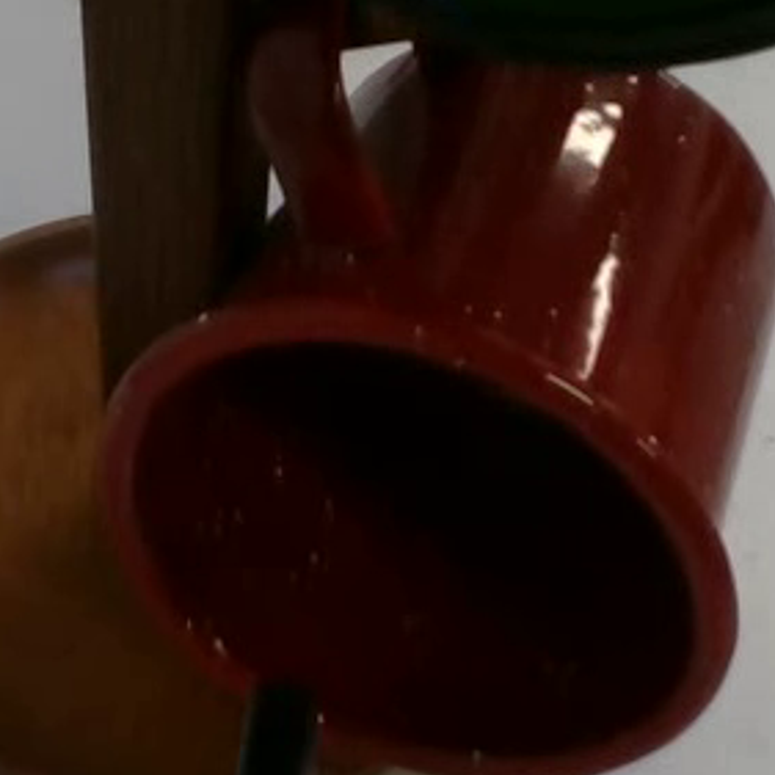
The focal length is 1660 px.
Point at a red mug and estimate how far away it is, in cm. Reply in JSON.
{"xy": [417, 478], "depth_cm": 31.2}
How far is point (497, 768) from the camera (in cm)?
27.1
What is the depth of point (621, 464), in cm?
22.1
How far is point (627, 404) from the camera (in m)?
0.222
